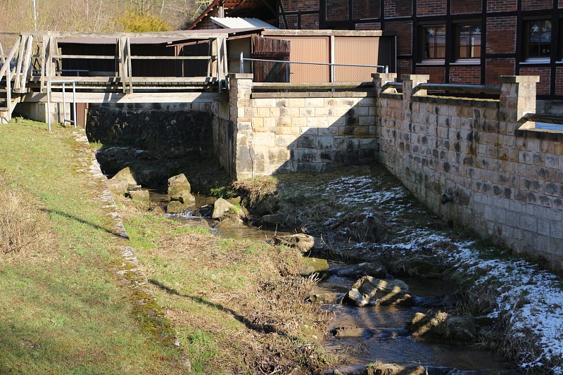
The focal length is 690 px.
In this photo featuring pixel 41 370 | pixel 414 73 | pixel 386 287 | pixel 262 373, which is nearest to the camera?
pixel 41 370

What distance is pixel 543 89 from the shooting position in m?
19.4

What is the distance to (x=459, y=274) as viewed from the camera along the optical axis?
12.3m

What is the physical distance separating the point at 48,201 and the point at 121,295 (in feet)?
13.5

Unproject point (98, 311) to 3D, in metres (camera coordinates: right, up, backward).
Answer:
(-1.97, -1.33, -7.44)

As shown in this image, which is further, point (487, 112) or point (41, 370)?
point (487, 112)

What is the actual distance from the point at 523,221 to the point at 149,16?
30.0 metres

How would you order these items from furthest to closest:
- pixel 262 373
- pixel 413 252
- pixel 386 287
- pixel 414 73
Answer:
pixel 414 73 > pixel 413 252 > pixel 386 287 > pixel 262 373

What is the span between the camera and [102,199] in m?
12.4

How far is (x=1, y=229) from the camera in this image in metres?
8.80

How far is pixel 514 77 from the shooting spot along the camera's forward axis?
12203mm

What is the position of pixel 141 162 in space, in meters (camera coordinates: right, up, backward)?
(-4.88, 0.88, -24.09)

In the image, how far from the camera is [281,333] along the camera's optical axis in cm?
917

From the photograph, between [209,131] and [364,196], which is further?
[209,131]

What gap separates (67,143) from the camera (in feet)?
53.8

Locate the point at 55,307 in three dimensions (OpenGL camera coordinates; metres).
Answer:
(-2.42, -1.29, -7.38)

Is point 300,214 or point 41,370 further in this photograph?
point 300,214

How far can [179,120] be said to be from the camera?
25188 millimetres

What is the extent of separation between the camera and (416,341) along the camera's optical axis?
9.93 m

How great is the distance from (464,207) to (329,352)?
6.02 m

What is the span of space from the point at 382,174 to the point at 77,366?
1309 cm

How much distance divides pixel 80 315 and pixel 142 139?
19.0 metres

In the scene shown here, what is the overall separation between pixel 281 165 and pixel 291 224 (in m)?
3.24
